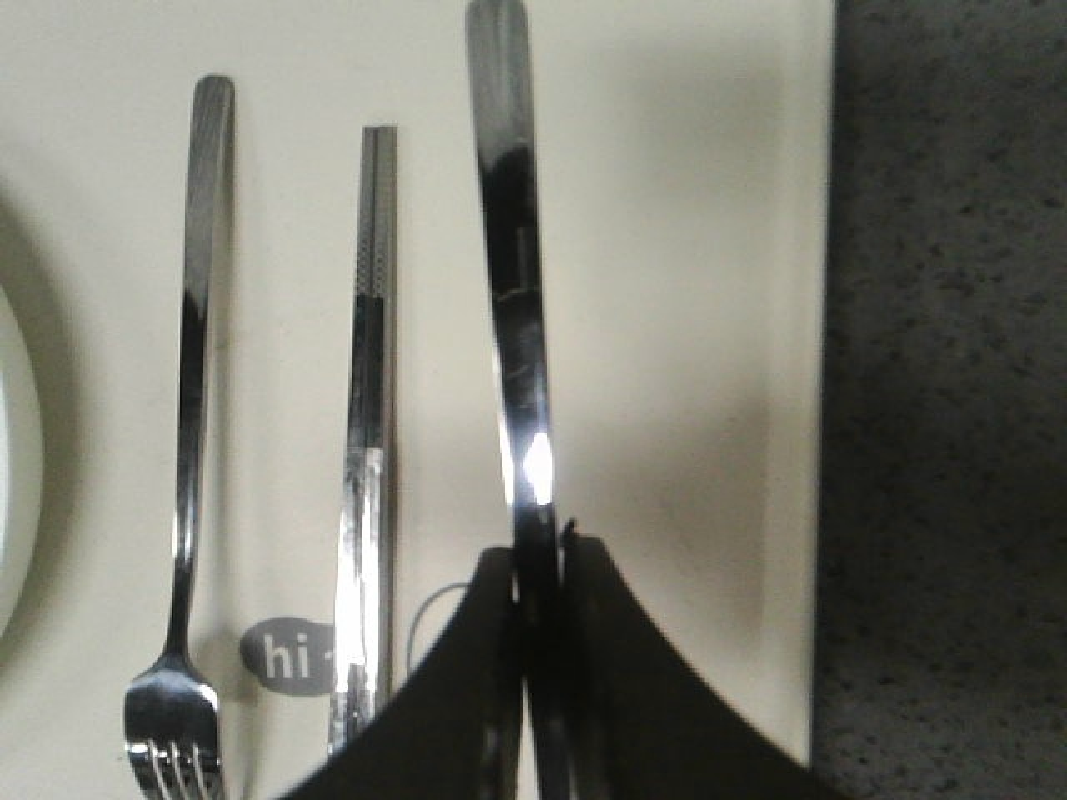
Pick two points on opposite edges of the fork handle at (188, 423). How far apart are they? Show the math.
Actual size: about 13.9 cm
Endpoints: (171, 653), (215, 76)
Size in the image = sqrt((215 - 171)^2 + (653 - 76)^2) = 579 px
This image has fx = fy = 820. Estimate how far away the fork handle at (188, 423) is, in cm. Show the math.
Distance = focal length * actual size / size in the image = 820 * 13.9 / 579 = 19.7 cm
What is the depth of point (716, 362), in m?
0.179
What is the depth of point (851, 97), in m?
0.176
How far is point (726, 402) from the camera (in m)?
0.178
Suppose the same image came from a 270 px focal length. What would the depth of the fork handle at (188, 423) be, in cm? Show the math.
Distance = focal length * actual size / size in the image = 270 * 13.9 / 579 = 6.5 cm
